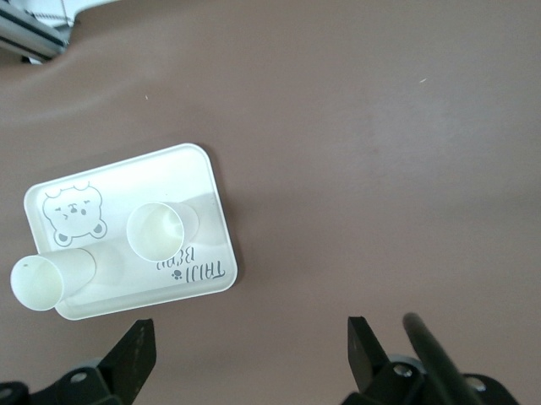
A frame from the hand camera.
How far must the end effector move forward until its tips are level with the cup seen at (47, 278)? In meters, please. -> 0.287
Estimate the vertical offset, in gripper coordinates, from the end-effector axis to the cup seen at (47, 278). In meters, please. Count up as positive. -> -0.078
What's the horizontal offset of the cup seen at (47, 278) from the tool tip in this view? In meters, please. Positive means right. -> -0.302
